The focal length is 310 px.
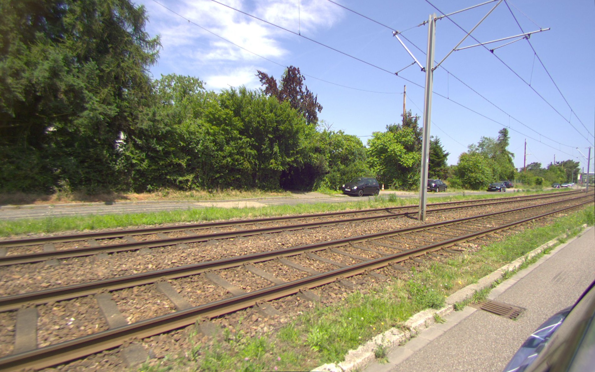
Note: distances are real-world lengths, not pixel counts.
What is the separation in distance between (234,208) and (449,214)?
9.19m

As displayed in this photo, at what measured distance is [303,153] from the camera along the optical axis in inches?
912

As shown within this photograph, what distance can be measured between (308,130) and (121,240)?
1962 centimetres

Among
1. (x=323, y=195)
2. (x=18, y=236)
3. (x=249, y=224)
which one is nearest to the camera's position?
(x=18, y=236)

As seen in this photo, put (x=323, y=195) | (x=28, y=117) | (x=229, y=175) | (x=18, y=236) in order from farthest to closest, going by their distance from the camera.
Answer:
(x=323, y=195), (x=229, y=175), (x=28, y=117), (x=18, y=236)

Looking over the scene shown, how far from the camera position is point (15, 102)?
42.8 ft

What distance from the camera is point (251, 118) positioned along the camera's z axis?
19.0 m

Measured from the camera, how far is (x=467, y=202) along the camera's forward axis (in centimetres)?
1993

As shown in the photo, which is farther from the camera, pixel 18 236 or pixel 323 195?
pixel 323 195

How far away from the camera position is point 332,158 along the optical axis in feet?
85.0

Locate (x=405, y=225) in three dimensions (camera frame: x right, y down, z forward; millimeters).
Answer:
(3654, 1347, 10059)

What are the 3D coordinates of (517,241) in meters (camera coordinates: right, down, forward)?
(5.54, 1.39, 7.60)

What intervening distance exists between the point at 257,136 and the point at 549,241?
52.0 feet

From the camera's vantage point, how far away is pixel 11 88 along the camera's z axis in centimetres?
1122

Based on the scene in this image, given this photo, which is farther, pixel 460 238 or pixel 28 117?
pixel 28 117

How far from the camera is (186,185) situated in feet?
58.2

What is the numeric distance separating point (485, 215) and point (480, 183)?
36410mm

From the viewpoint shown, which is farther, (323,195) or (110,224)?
(323,195)

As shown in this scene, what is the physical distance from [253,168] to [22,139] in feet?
38.6

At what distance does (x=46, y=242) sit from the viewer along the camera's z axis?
248 inches

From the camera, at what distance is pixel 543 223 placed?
11389mm

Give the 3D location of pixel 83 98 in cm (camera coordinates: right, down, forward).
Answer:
(-830, -318, 1216)

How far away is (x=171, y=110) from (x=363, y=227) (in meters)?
11.3
